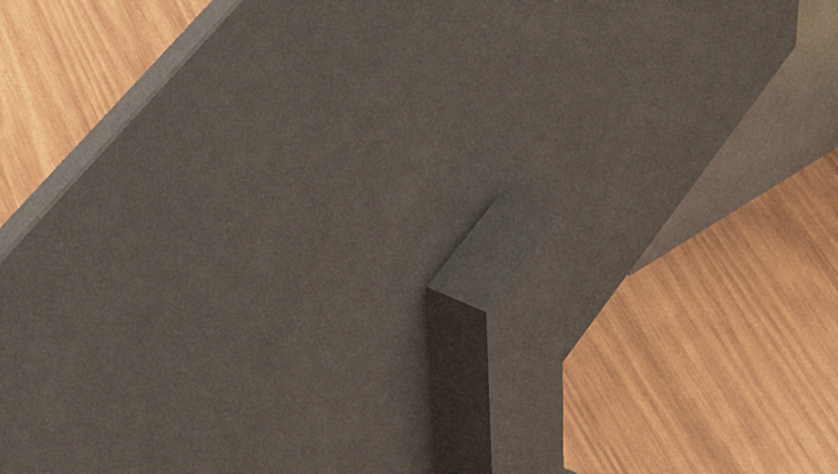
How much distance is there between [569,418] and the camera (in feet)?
4.570

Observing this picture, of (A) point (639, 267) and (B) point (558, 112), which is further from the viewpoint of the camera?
(A) point (639, 267)

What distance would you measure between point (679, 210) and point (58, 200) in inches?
26.06

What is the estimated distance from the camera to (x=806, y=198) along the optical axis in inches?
58.32

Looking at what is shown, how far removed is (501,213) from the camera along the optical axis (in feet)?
3.610

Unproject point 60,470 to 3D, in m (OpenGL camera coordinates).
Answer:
(-0.106, -0.069, -0.883)

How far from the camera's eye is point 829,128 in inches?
58.62

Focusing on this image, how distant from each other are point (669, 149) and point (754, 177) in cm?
21.6

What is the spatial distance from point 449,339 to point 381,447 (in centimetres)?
4.8

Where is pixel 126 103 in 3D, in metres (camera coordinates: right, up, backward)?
(-0.083, 0.038, -0.846)

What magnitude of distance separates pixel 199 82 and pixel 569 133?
0.308m

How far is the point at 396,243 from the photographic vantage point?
3.420ft

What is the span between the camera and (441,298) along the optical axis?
3.535 feet

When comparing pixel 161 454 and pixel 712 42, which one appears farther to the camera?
pixel 712 42

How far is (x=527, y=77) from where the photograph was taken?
109.2cm

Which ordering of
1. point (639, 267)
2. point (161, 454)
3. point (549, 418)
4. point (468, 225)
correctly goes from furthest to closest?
1. point (639, 267)
2. point (549, 418)
3. point (468, 225)
4. point (161, 454)

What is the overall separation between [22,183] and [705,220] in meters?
0.345

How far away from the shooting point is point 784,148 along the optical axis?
1473mm

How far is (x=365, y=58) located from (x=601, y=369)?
47.6cm

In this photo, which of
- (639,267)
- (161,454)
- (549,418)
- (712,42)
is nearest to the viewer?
(161,454)

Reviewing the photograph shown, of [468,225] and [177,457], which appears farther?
[468,225]

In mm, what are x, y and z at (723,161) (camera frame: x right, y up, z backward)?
(148, 37, -1444)

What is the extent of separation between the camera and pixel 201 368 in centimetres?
94.1
